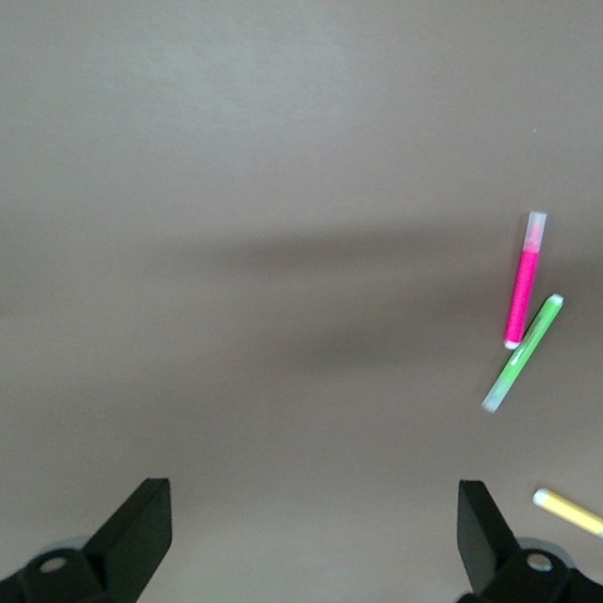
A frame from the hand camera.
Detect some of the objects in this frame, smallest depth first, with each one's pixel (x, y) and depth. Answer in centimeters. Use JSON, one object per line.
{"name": "pink marker", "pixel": [529, 258], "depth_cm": 44.7}
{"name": "green marker", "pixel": [549, 310], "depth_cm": 46.0}

